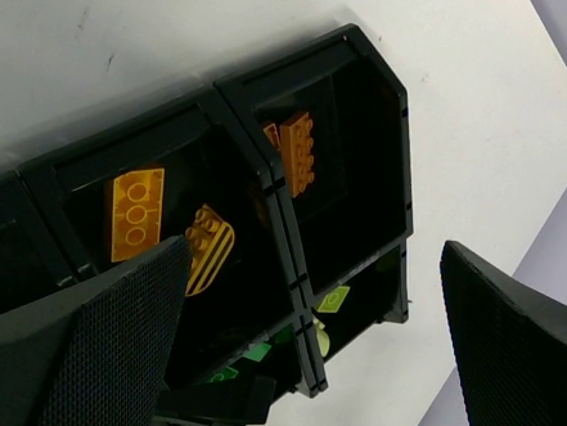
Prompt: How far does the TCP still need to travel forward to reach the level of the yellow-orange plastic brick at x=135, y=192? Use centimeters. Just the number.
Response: 11.5

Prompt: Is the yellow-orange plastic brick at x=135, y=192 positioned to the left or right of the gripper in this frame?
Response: left

